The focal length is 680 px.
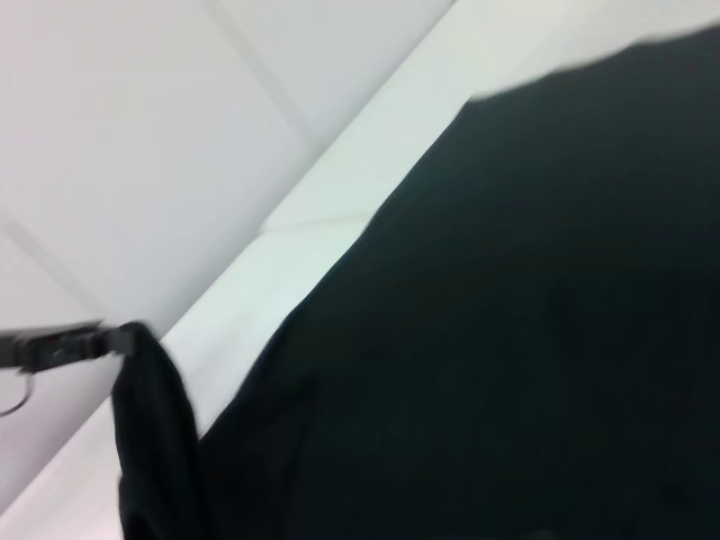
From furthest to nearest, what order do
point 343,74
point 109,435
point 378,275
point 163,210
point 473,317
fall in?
point 343,74 > point 163,210 > point 109,435 > point 378,275 > point 473,317

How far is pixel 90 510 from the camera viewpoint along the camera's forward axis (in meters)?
0.644

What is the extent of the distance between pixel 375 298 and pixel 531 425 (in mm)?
238

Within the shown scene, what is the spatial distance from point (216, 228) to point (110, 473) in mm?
424

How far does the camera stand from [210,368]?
2.359 feet

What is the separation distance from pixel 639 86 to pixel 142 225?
2.172ft

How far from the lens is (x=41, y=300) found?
2.879 ft

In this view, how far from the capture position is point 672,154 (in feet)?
1.562

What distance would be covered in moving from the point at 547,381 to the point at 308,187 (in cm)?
65.1

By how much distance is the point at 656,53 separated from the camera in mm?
597

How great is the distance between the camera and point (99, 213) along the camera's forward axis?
0.916 metres

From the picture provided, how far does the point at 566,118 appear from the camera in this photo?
0.612 meters

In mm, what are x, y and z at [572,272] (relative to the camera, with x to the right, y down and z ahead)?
(135, 0, 449)

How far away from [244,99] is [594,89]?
0.575m

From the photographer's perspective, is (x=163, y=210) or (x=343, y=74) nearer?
(x=163, y=210)

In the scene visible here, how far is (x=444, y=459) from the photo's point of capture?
15.60 inches

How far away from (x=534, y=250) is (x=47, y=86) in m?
0.685

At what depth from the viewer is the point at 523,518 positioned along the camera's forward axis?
334 mm

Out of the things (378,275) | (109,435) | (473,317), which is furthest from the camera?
(109,435)

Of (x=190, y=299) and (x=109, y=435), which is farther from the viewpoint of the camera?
(x=190, y=299)

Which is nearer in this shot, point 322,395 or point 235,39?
point 322,395

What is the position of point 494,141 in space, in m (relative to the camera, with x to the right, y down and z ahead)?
(0.125, -0.129, 0.670)

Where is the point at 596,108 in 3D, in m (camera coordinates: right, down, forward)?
(0.198, -0.141, 0.590)
